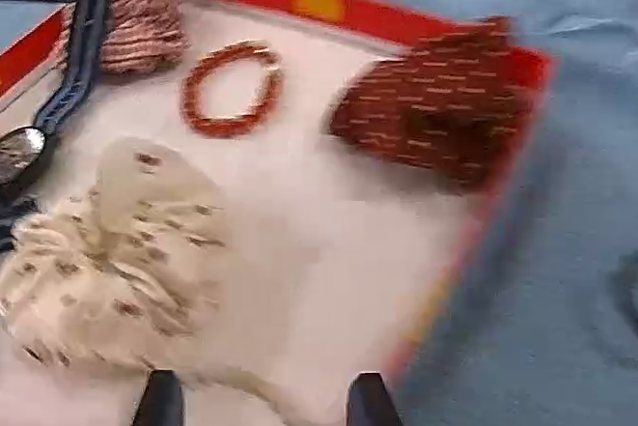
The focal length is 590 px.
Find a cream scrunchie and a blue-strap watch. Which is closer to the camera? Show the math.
Cream scrunchie: pixel (119, 259), depth: about 18.2 cm
Blue-strap watch: pixel (17, 153), depth: about 25.8 cm
Depths: 18.2 < 25.8
Answer: cream scrunchie
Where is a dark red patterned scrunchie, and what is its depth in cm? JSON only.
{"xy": [432, 119], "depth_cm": 19.1}
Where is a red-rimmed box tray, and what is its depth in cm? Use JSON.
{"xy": [374, 17], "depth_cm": 27.5}
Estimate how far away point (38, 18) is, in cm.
36.5
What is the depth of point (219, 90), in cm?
27.9
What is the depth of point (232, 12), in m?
0.32
